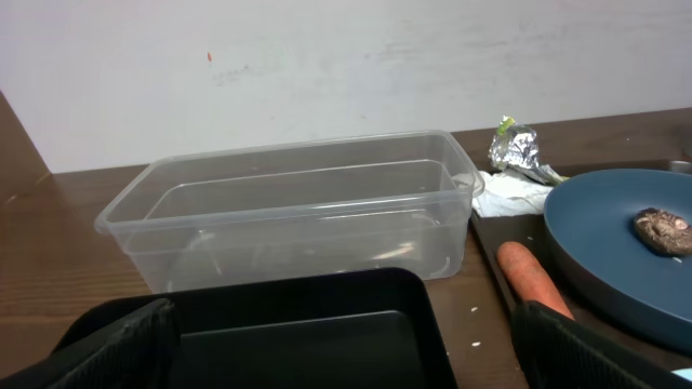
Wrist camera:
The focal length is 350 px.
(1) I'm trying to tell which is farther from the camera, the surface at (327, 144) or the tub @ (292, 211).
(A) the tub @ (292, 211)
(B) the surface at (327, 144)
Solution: (B)
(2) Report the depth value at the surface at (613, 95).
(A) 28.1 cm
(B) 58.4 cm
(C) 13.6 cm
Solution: (B)
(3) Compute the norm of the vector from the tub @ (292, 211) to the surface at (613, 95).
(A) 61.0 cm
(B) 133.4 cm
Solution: (A)
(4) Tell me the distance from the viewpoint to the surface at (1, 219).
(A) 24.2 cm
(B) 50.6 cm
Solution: (B)
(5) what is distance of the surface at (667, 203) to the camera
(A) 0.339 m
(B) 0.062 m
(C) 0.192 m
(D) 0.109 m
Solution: (A)
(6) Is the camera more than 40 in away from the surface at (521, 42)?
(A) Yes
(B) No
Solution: (B)
